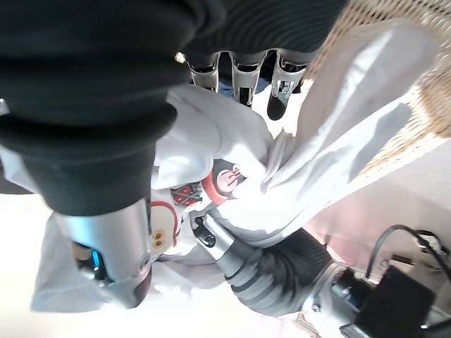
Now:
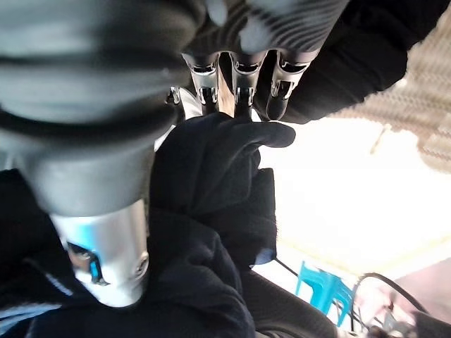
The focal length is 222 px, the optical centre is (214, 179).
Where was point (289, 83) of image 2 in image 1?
on the gripper
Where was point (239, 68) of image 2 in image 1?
on the gripper
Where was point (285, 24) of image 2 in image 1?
on the gripper
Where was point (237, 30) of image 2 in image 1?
on the gripper
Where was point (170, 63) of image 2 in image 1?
on the gripper
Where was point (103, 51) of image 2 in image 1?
on the gripper
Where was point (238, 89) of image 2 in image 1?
on the gripper
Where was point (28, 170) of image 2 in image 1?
on the gripper
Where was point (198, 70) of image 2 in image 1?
on the gripper
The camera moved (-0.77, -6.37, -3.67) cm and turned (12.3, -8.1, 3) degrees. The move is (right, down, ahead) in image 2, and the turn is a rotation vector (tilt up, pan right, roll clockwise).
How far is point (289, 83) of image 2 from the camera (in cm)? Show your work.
Match in image 1: it moves with the camera, so can't triangulate
Estimated depth ≈ 12.5 cm
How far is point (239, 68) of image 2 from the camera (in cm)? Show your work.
Match in image 1: it moves with the camera, so can't triangulate
Estimated depth ≈ 12.2 cm
